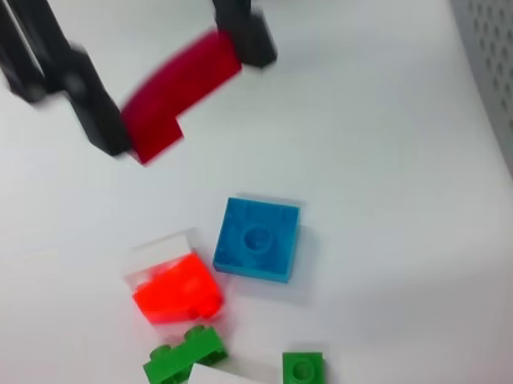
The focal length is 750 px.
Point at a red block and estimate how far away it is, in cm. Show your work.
Position in the image: (184, 294)
Edges: (148, 319), (212, 277)
Apparent size = sqrt((212 - 148)**2 + (319 - 277)**2) = 77 px
Actual size ~ 3.1 cm
Depth = focal length * actual size / apparent size = 750 * 3.1 / 77 = 30.2 cm
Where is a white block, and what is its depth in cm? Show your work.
Position in the image: (155, 257)
Edges: (123, 276), (184, 236)
Apparent size = sqrt((184 - 123)**2 + (276 - 236)**2) = 73 px
Actual size ~ 3.0 cm
Depth = focal length * actual size / apparent size = 750 * 3.0 / 73 = 30.8 cm
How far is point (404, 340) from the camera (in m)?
0.290
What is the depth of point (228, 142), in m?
0.348
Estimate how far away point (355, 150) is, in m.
0.334
